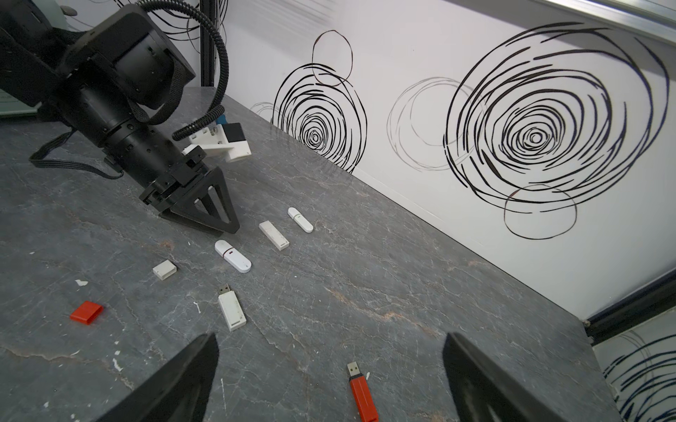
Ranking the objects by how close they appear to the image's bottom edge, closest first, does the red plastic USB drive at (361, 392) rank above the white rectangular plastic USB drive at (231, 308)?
yes
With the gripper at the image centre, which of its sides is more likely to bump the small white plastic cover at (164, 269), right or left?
left
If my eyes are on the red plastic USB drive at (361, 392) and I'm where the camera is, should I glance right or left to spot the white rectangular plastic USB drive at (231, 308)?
left
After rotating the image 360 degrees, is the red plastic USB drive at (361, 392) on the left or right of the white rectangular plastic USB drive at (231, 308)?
right
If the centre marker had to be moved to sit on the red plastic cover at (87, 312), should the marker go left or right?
left
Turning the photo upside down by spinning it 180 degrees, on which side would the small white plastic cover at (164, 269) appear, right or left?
right
